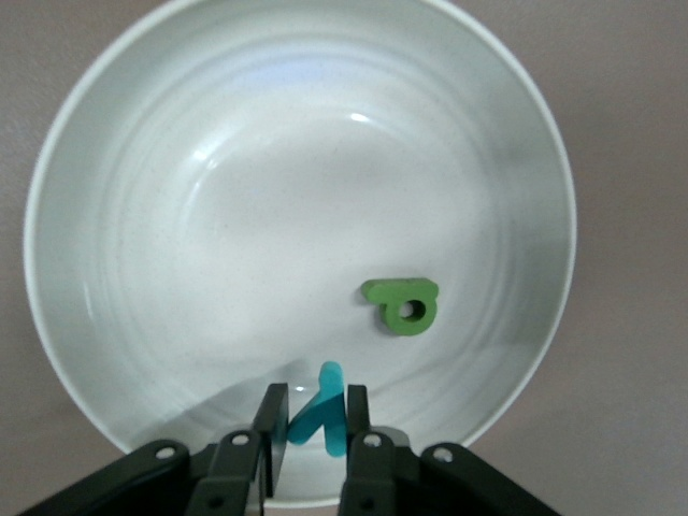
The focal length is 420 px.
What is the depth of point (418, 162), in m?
0.168
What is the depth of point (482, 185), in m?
0.172
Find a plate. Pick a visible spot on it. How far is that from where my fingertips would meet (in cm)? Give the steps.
Where the fingertips would meet: pixel (319, 411), depth ~ 16.4 cm
Plate: pixel (256, 158), depth ~ 15.6 cm
Forward = object depth - fingertip depth = 15.6 - 16.4 = -0.8 cm
Right of the fingertips ~ -2.3 cm
Down from the fingertips ~ -9.8 cm
Straight-line distance = sqrt(forward**2 + right**2 + down**2) = sqrt((-0.8)**2 + (-2.3)**2 + (-9.8)**2) = 10.1 cm
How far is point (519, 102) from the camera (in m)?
0.152
